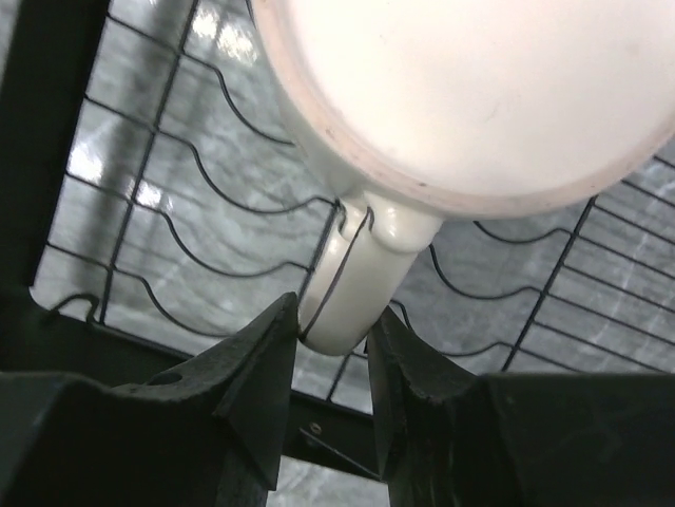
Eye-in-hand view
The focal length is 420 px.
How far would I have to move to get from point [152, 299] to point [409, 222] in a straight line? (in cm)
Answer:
18.6
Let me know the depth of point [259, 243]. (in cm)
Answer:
22.8
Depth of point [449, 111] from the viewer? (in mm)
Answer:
82
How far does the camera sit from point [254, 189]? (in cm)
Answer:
22.1
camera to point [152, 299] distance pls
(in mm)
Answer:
228
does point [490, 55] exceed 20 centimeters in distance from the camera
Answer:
nope
